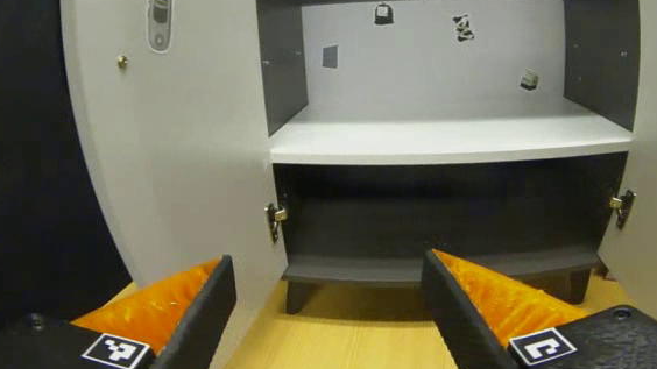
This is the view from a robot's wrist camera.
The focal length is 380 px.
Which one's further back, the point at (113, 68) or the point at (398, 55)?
The more distant is the point at (398, 55).

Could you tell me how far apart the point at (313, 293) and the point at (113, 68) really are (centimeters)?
Approximately 55.0cm.

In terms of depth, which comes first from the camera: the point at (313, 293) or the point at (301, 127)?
The point at (301, 127) is closer to the camera.

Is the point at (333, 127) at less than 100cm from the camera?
Yes.

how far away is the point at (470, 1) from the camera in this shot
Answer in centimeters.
That's 51.4cm.

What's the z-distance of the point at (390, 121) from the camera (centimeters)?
Its depth is about 52.9cm.

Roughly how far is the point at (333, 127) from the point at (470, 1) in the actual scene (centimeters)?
33.5cm or so.

